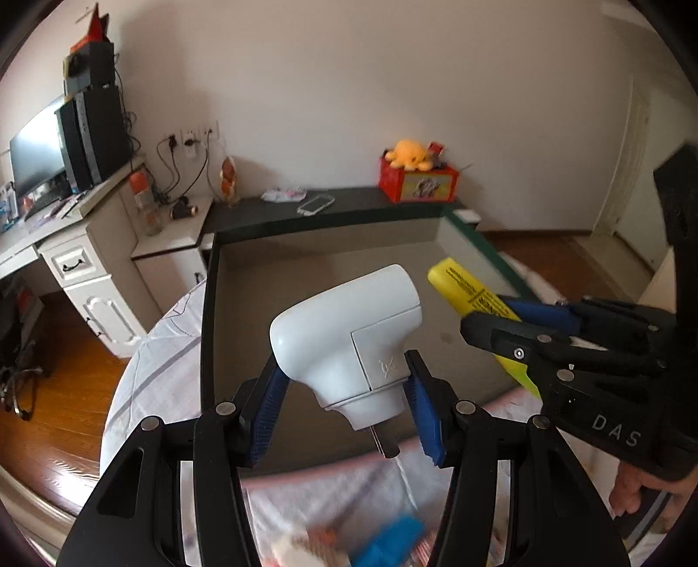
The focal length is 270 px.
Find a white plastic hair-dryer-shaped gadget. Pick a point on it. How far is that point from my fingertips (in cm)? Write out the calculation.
Where the fingertips would meet: pixel (342, 357), depth: about 13.1 cm
White plastic hair-dryer-shaped gadget: pixel (338, 343), depth: about 8.6 cm
Ahead = object depth - fingertip depth = 8.6 - 13.1 = -4.5 cm
Right of the fingertips: about -0.1 cm
Down from the fingertips: about -1.6 cm
Total distance = sqrt(ahead^2 + right^2 + down^2) = sqrt((-4.5)^2 + (-0.1)^2 + (-1.6)^2) = 4.8 cm
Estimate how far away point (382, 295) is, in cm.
9.1
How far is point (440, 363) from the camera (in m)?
0.22
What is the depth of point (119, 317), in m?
0.76
